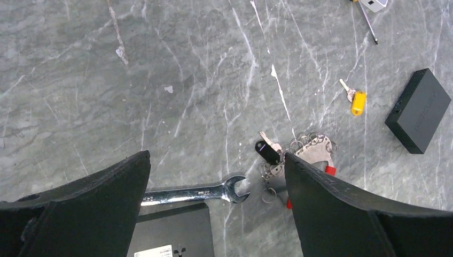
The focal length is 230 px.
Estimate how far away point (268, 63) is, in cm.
39.1
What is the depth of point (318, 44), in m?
0.428
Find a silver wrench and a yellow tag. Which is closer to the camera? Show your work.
Silver wrench: at (220, 191), depth ≈ 34.4 cm
Yellow tag: at (359, 101), depth ≈ 44.3 cm
Comparison: 34.4 < 44.3
Answer: silver wrench
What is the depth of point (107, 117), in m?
0.307
